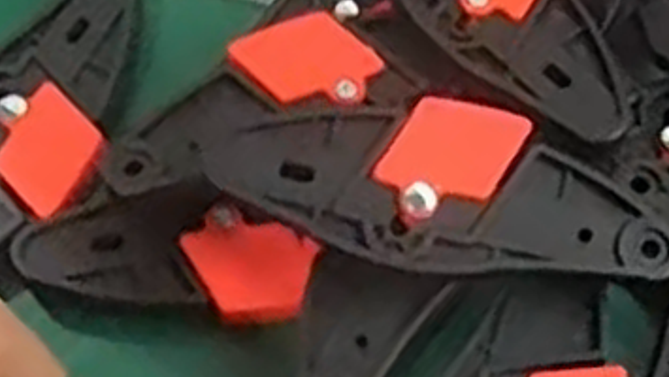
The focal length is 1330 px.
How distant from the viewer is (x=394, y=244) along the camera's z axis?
34.9cm

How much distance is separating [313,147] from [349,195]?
0.02 m

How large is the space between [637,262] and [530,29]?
0.07 metres

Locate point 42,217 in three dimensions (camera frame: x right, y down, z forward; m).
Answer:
(-0.083, 0.008, 0.389)

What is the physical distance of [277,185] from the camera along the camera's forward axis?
0.35 meters

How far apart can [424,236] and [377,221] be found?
0.01 meters

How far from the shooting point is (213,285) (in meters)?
0.38

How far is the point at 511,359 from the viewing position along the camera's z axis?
1.166ft

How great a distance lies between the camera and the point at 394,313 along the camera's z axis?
1.162 feet

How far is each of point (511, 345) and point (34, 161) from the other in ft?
0.49

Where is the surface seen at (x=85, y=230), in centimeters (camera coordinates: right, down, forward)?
(-7.0, 1.2, 38.3)

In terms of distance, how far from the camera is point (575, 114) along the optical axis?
35.9 centimetres

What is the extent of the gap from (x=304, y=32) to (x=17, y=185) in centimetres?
9.4

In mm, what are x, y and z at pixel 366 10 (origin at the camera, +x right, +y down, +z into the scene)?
(10, -53, 398)

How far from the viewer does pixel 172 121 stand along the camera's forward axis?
377 millimetres

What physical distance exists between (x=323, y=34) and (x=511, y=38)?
0.06 metres

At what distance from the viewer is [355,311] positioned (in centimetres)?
35.5

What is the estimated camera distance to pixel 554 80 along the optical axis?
0.36 m
